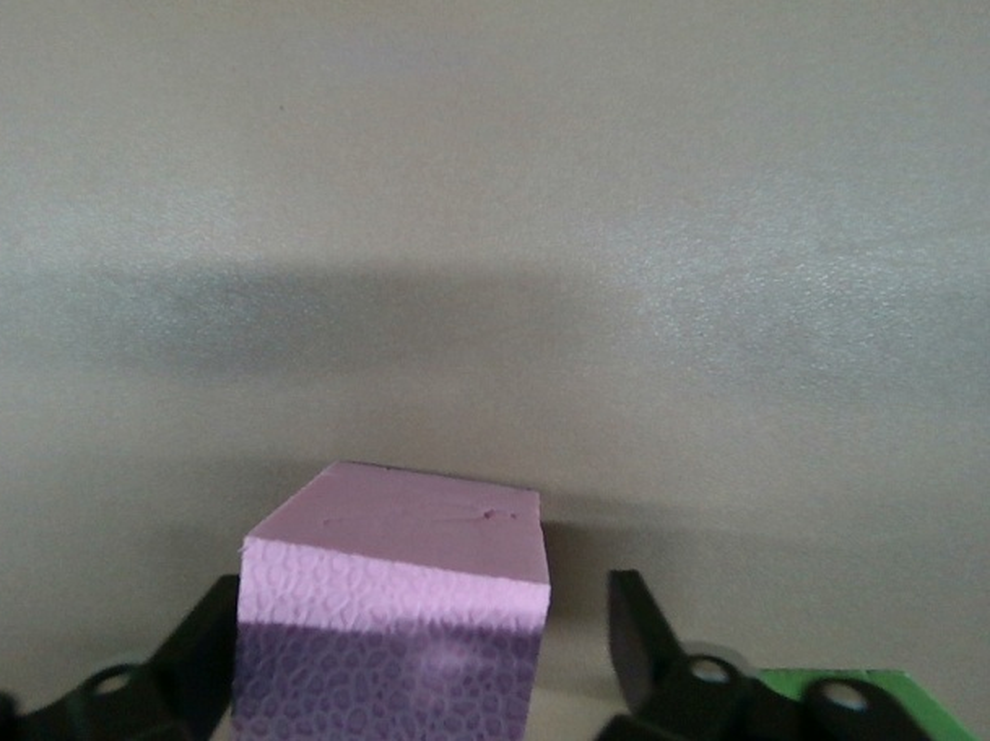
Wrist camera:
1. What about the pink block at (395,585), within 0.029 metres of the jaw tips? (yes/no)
no
